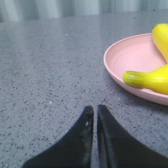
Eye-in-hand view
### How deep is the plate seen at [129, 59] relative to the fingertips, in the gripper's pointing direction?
19.4 centimetres

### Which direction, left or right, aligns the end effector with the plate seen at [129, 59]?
right

